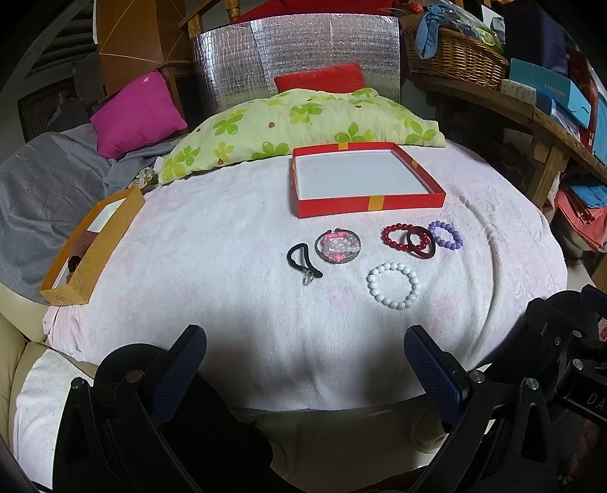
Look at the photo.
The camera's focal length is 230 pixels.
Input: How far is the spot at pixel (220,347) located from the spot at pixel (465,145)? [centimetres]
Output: The distance is about 136.8 cm.
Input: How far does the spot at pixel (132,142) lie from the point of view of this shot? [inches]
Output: It's 24.7 in away.
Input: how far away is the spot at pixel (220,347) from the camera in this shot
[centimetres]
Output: Around 26.0 cm.
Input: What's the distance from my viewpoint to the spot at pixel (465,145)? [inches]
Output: Approximately 35.6 in.
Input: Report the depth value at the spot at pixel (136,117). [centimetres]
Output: Depth: 59.5 cm.
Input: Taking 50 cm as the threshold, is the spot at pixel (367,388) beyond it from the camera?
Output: nope
